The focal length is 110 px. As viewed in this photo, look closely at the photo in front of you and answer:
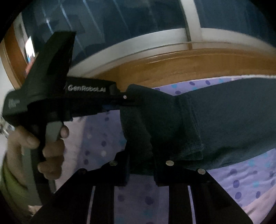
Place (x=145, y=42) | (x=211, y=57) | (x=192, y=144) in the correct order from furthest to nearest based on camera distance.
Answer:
(x=145, y=42), (x=211, y=57), (x=192, y=144)

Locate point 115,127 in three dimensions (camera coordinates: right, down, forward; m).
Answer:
(-0.045, 0.025, 0.200)

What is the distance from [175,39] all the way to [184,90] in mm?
177

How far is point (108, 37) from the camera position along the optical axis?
0.816 feet

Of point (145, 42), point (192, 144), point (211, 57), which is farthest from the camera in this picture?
point (145, 42)

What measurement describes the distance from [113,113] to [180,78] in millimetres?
168

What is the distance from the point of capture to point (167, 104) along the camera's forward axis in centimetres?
15.1

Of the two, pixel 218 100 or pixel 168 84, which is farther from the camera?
pixel 168 84

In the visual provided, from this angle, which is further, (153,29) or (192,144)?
(153,29)

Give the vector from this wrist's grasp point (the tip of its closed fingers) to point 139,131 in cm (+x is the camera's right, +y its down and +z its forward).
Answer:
(0.0, -1.6, 0.3)

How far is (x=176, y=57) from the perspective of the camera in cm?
18.2

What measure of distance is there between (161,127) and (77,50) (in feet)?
1.226

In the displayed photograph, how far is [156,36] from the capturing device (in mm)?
243

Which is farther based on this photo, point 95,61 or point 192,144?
point 95,61

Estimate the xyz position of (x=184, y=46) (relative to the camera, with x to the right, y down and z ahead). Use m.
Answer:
(0.126, -0.189, 0.224)

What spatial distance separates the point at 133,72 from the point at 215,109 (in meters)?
0.175

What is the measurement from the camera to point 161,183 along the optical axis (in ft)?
0.201

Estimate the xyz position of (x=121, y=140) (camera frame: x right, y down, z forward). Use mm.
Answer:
(-31, 45, 179)

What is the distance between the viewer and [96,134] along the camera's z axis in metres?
0.205

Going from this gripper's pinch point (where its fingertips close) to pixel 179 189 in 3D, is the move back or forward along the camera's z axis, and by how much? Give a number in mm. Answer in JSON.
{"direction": "back", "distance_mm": 77}

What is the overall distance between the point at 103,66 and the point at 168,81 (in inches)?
8.54

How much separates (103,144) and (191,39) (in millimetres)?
347

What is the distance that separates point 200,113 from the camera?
0.144m

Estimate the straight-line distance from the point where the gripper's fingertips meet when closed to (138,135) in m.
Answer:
0.011

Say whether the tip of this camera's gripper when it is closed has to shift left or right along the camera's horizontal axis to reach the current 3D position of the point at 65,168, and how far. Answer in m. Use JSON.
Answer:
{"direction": "left", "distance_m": 0.166}

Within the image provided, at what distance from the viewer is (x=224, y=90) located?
152 millimetres

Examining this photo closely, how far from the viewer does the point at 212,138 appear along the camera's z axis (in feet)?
0.395
